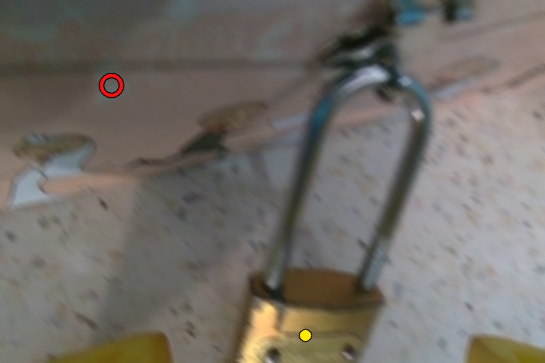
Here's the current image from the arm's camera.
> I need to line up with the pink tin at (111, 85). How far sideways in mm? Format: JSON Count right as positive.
{"right_mm": -28}
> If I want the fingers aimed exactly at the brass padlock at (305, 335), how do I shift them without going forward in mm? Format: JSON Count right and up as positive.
{"right_mm": -2, "up_mm": 3}
